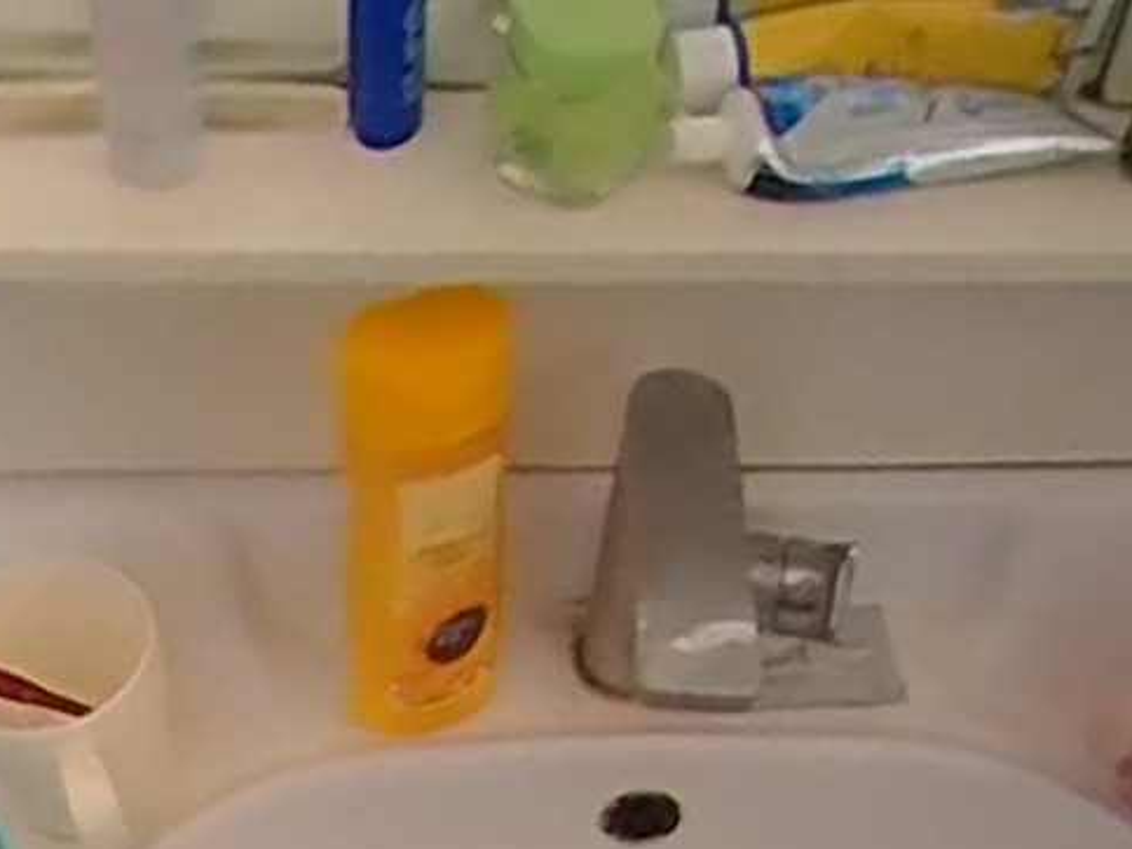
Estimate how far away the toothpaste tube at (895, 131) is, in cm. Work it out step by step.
Edge pixels: (675, 140), (1117, 140)
Actual size ≈ 15.7 cm
Size in the image = 1117 − 675 = 442 px
Focal length ≈ 1760 px
Distance from the camera = focal length × actual size ÷ size in the image = 1760 × 15.7 ÷ 442 = 62.5 cm
